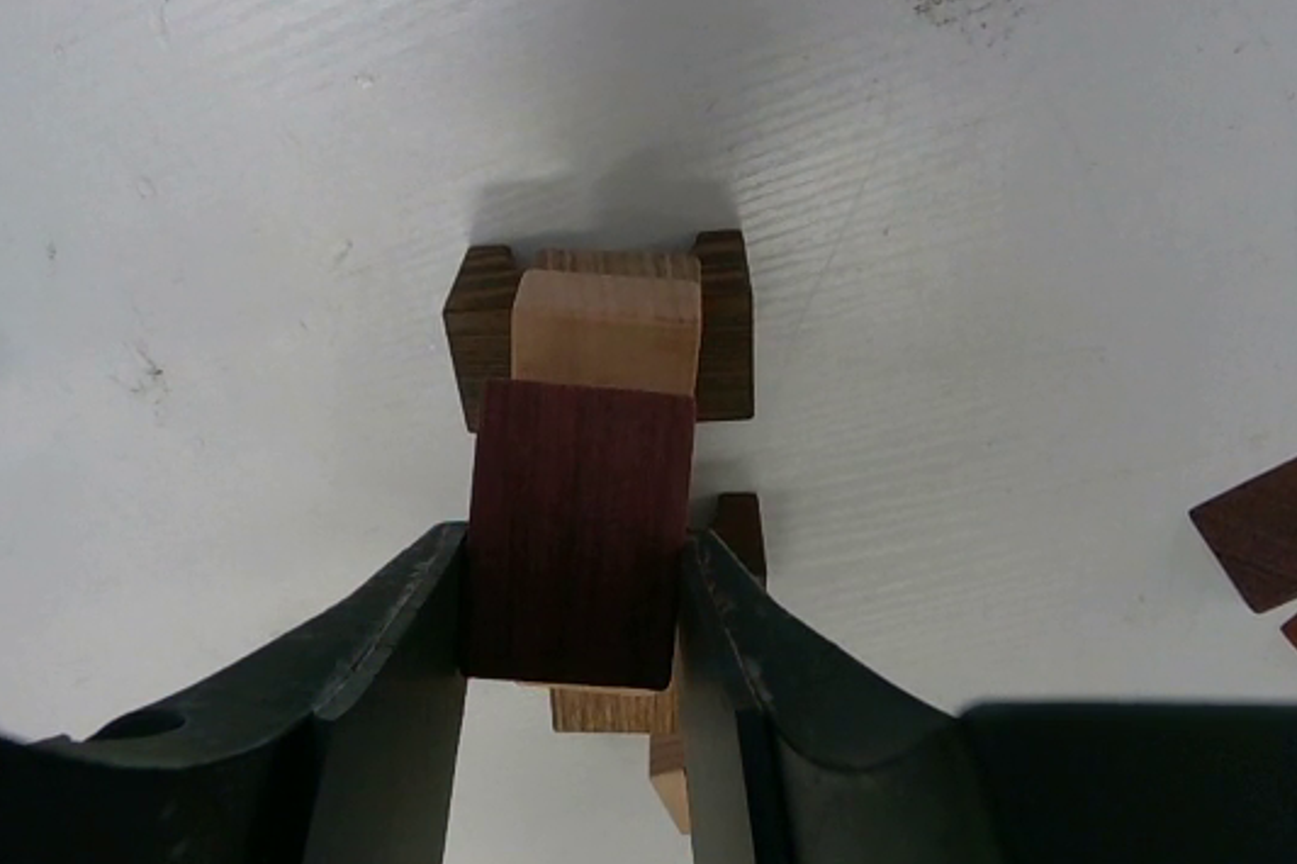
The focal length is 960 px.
Which should a helper touch first if told to work through the objects from right to left in this photo, the reddish-brown block at (1283,534) or the dark red block at (580,502)?
(A) the reddish-brown block
(B) the dark red block
A
Which way should a wrist camera swing, right or left, to re-center its view from the dark red block at (580,502) to the reddish-brown block at (1283,534)?
(A) left
(B) right
B
